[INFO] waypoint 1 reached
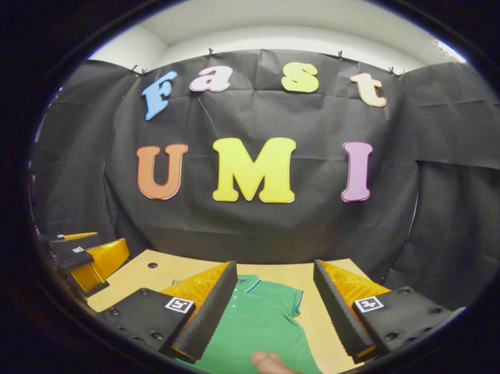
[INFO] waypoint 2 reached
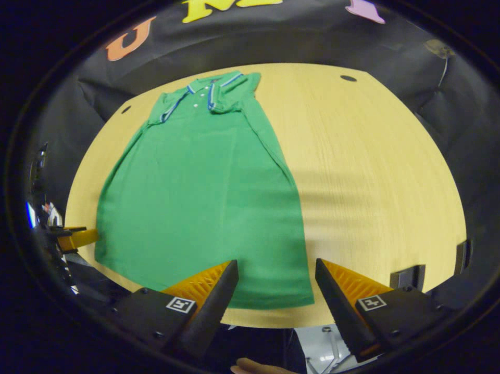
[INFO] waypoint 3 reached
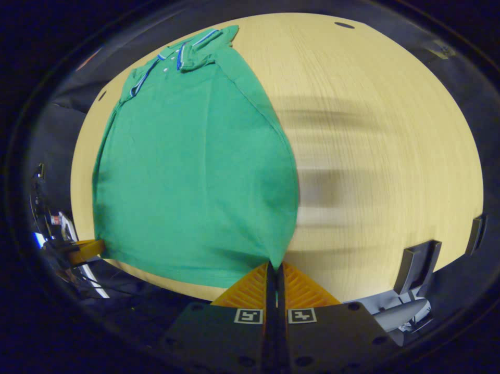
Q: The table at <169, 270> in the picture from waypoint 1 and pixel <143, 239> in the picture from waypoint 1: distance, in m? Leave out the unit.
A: 0.293
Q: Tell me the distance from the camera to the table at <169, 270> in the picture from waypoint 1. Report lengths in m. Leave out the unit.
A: 0.623
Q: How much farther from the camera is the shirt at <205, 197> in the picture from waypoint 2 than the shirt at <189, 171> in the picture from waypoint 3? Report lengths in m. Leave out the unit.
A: 0.041
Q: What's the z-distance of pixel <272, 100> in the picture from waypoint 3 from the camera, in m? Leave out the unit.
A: 0.165
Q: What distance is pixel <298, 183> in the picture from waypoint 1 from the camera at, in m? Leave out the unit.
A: 0.711
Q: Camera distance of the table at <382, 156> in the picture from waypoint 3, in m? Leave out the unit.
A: 0.129
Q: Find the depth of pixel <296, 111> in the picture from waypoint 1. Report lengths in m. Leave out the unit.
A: 0.716
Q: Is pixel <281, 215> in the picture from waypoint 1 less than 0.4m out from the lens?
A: No.
